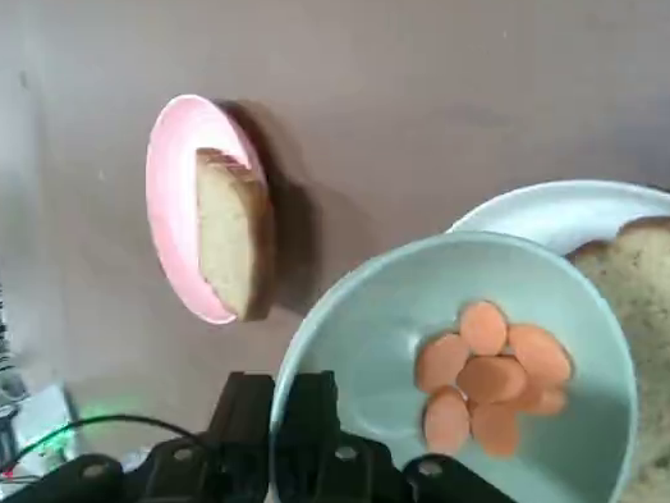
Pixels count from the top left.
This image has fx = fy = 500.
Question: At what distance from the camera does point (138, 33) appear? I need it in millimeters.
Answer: Its depth is about 507 mm.

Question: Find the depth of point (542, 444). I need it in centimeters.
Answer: Looks like 17.2 cm.

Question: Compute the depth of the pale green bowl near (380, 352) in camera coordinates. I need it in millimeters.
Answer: 174 mm or so.

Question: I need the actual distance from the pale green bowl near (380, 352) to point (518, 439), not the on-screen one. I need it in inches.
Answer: Close to 2.3 in.

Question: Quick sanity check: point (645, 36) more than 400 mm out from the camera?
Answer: No.

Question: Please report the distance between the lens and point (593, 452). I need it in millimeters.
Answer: About 159 mm from the camera.

